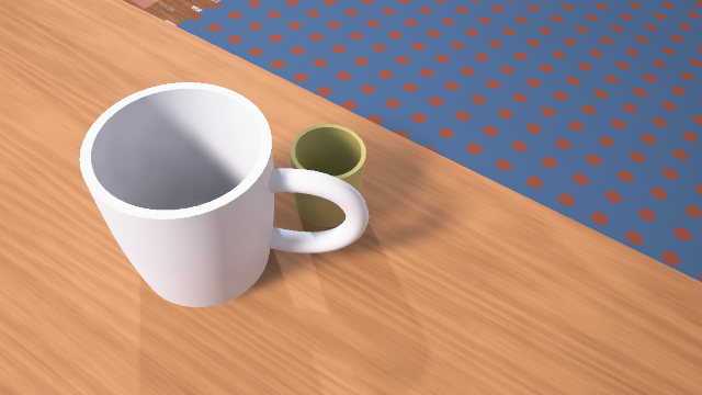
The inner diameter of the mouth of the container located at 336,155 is 3.2 cm.
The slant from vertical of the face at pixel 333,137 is 1 degree.
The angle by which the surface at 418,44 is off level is 0 degrees.
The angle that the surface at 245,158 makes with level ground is 87 degrees.
